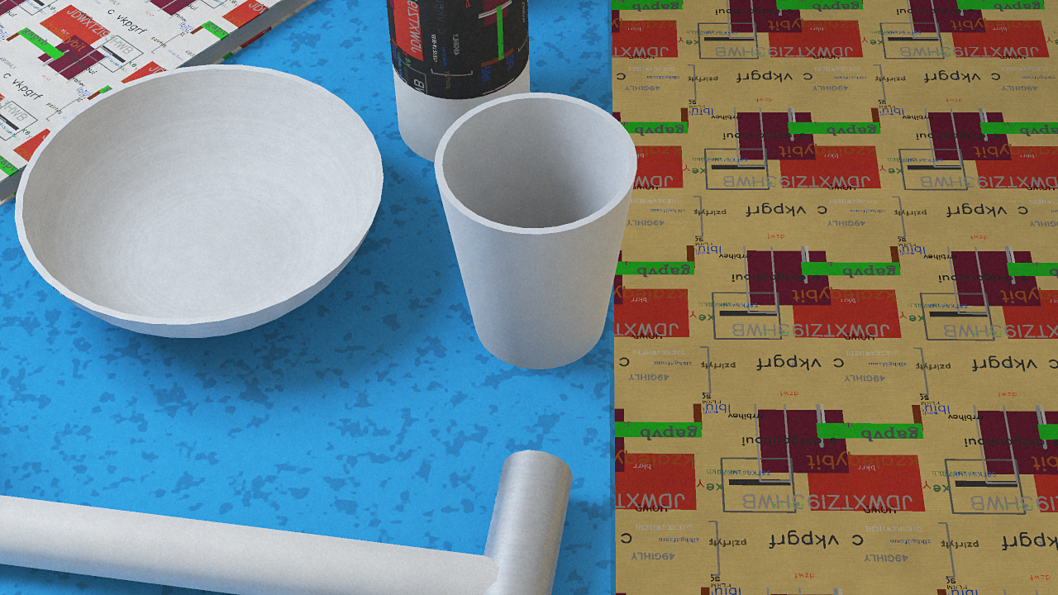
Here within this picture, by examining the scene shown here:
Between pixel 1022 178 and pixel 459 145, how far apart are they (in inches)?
42.29

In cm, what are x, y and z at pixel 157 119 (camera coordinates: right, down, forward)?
(-16.1, -7.7, 84.6)

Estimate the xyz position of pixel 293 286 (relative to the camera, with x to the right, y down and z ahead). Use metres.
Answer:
(-0.098, -0.005, 0.807)

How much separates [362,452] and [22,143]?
228 mm

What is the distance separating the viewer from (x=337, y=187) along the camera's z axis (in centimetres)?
82.8

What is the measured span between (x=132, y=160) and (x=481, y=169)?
170 millimetres

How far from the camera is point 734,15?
1.875 meters

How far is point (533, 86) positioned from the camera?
896mm

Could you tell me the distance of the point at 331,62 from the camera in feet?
2.984

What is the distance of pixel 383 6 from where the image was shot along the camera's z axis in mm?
936

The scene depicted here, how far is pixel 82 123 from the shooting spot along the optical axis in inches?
32.58

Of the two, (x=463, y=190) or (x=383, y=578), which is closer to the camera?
(x=383, y=578)

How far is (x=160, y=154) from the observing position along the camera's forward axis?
84.8cm

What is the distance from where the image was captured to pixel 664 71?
1.823m

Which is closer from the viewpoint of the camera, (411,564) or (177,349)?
(411,564)

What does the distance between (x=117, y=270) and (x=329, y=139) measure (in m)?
0.105

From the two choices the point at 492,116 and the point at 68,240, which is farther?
the point at 68,240

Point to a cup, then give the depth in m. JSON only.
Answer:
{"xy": [537, 184], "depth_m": 0.784}
